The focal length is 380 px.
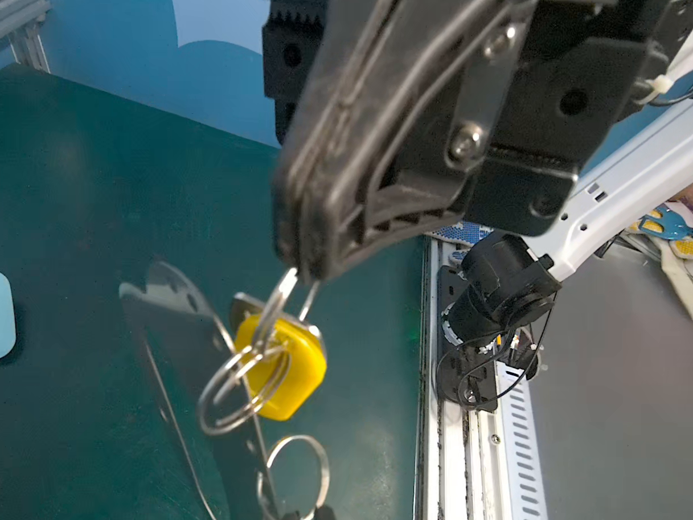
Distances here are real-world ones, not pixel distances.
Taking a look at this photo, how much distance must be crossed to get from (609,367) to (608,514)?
0.196m

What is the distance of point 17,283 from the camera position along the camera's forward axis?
0.374m

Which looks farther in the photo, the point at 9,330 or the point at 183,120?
the point at 183,120

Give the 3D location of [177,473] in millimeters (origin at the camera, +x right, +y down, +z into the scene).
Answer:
(-153, 179, 310)

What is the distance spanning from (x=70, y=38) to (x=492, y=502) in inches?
33.55

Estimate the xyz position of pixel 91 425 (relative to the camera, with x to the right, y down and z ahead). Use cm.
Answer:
(-23.4, 14.1, 31.1)

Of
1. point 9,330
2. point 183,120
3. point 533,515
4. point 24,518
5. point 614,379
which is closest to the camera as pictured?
point 24,518

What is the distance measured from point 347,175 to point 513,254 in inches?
15.28

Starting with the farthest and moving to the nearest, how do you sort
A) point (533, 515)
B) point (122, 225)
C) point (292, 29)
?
point (122, 225), point (533, 515), point (292, 29)

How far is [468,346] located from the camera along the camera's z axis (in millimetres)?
476

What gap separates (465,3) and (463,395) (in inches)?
16.76

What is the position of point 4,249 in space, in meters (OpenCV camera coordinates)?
(-0.386, -0.012, 0.393)

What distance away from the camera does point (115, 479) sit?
291 mm

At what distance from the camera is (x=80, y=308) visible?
377 millimetres

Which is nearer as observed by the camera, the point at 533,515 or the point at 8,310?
the point at 8,310

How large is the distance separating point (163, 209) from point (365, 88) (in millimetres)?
500

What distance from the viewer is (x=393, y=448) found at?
39.0 cm

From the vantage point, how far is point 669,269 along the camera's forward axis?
71.9 centimetres

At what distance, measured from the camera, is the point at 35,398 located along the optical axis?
0.311m

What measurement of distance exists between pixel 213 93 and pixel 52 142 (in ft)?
0.834

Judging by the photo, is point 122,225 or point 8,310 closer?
point 8,310

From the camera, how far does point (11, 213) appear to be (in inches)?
16.75

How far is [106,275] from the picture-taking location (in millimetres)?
412
